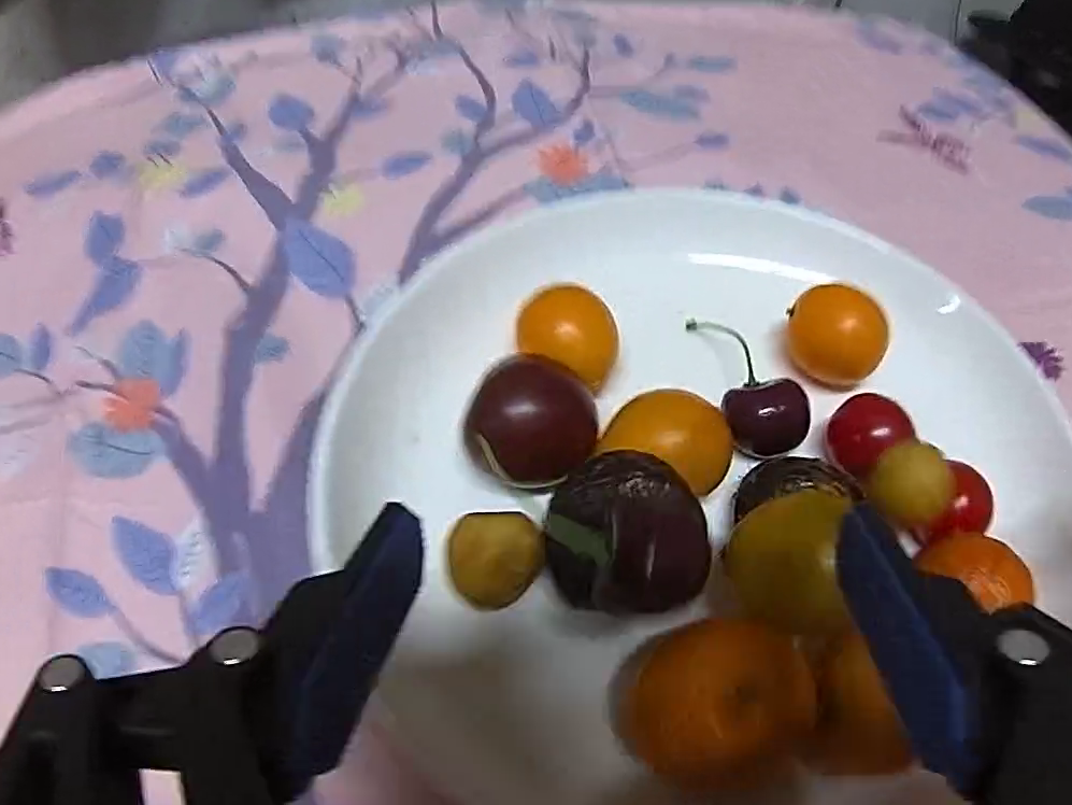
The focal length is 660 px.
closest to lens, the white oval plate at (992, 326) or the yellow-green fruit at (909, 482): The yellow-green fruit
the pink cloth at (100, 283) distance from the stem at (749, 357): 295 mm
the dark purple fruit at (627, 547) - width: 42 mm
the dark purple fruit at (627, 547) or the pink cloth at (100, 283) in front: The dark purple fruit
